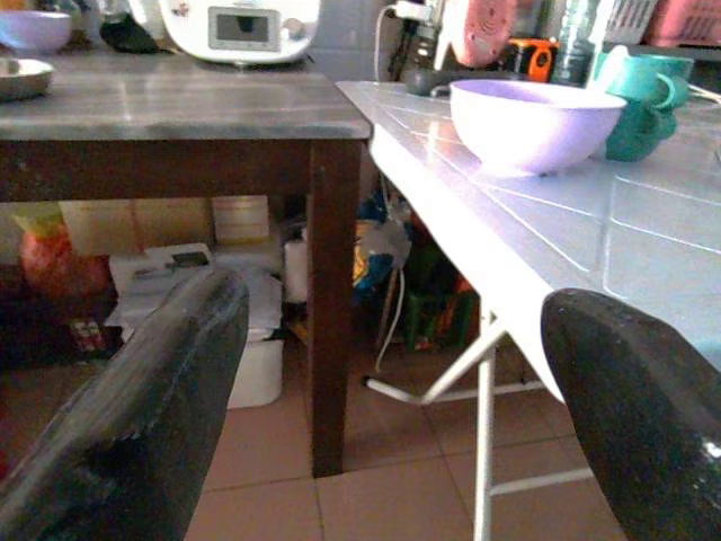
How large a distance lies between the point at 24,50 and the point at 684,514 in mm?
1096

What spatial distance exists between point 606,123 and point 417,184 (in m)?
0.16

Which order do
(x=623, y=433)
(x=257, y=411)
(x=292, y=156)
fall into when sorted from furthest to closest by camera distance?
(x=257, y=411) → (x=292, y=156) → (x=623, y=433)

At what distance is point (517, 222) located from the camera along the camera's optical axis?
0.31 metres

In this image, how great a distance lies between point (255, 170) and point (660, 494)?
537mm

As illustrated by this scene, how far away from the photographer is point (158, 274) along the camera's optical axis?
1029 millimetres

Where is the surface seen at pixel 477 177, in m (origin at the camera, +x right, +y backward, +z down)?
(0.096, -0.386, -0.078)

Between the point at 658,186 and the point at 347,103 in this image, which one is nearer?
the point at 658,186

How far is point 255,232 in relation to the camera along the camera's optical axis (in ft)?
3.70

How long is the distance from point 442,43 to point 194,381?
87.2cm

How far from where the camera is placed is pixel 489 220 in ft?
1.02

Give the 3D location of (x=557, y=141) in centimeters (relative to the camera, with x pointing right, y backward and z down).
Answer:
(14.6, -34.1, -9.6)

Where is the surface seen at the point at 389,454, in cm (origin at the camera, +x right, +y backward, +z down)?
(5.5, -96.5, 39.3)

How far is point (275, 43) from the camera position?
0.81m

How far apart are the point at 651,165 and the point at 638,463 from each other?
0.46 metres

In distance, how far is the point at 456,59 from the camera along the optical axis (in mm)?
801

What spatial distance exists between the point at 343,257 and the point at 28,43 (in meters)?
0.72

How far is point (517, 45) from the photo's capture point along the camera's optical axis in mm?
776

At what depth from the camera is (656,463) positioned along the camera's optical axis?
65 millimetres

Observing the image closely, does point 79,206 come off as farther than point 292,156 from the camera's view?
Yes

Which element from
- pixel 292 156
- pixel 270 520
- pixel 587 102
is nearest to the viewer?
pixel 587 102

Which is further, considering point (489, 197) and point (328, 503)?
point (328, 503)

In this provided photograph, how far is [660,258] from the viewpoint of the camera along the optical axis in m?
0.27
